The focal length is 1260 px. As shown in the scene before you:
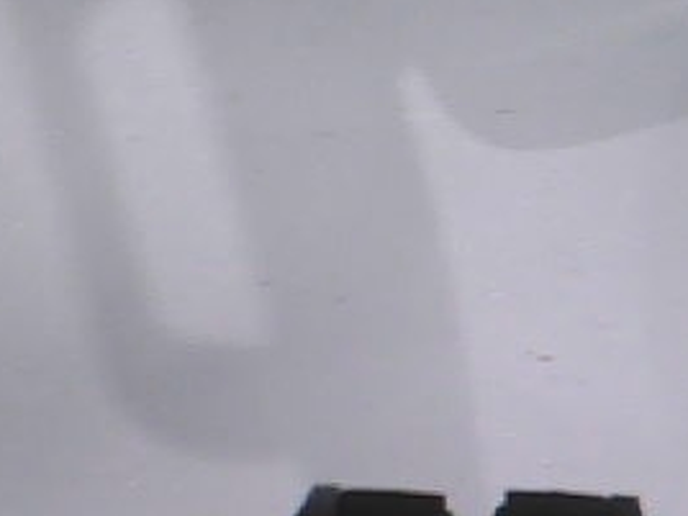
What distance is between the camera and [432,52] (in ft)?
1.031

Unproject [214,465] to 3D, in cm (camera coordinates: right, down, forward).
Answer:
(-3.1, 5.0, 30.5)

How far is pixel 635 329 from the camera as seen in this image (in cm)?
29.6

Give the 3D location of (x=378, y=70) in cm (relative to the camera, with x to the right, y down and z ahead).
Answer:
(0.9, -4.7, 31.5)

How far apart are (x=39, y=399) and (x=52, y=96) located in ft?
0.246

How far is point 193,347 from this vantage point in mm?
310

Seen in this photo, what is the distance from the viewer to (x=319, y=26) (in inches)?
12.55

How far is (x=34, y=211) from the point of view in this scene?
0.320 m

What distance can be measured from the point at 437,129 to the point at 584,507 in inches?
8.23

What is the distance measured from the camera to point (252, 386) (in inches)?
12.07

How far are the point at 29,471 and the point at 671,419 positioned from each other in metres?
0.154

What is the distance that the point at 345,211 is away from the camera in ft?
1.019

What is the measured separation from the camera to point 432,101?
1.024 feet

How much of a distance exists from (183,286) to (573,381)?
3.84 inches

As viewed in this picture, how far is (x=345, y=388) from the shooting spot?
303 millimetres

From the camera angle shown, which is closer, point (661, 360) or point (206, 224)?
point (661, 360)

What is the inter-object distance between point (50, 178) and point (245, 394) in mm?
72

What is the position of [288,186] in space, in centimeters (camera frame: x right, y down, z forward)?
(-1.3, -1.8, 31.3)

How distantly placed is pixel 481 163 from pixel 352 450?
0.077 meters
